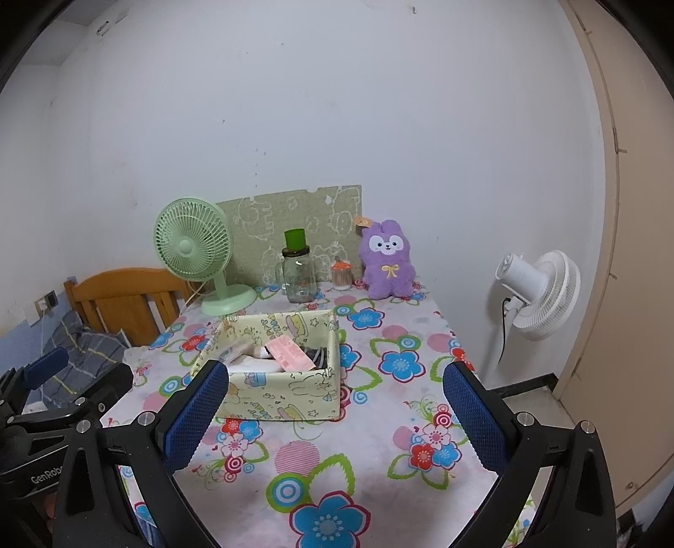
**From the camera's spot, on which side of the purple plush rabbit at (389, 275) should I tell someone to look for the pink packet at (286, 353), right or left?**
left

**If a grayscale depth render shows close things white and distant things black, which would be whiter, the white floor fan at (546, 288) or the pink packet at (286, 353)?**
the pink packet

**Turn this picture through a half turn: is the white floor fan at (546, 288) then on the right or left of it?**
left

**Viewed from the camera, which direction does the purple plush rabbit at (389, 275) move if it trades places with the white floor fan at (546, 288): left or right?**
right

